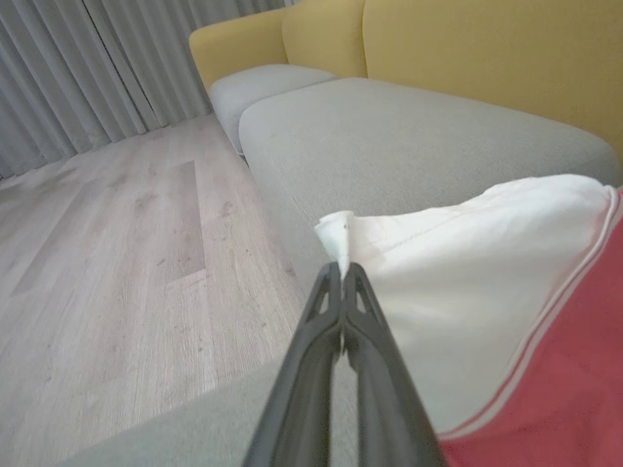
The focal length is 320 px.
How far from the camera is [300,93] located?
1.164m

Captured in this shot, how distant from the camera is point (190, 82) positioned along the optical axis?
3.031m

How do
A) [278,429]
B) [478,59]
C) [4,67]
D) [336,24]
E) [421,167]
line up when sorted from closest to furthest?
[278,429] < [421,167] < [478,59] < [336,24] < [4,67]

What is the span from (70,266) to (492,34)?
1.578 meters

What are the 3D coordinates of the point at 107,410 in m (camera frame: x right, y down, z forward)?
(-0.442, 0.383, 0.691)

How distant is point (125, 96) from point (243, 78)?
5.373 feet

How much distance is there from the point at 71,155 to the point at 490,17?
3427 millimetres

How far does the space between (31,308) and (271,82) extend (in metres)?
1.331

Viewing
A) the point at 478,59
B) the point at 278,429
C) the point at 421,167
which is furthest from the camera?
the point at 478,59

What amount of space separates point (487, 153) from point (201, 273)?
0.862 metres

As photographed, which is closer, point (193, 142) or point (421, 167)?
point (421, 167)

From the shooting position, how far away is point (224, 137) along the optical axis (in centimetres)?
232.1

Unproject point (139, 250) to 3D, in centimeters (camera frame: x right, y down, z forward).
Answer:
(-64.3, 6.4, 124.1)

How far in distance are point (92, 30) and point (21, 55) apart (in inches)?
22.54

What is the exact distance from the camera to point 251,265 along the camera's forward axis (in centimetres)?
99.3

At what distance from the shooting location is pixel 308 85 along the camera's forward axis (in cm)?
137.5

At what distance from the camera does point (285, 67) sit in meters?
1.920

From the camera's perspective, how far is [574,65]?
0.562 meters

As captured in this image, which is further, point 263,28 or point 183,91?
point 183,91

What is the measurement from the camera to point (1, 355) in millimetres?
925

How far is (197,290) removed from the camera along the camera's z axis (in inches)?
37.81

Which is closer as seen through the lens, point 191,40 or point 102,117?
point 191,40

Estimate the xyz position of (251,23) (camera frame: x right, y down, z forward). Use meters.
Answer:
(-0.406, -1.435, 2.235)
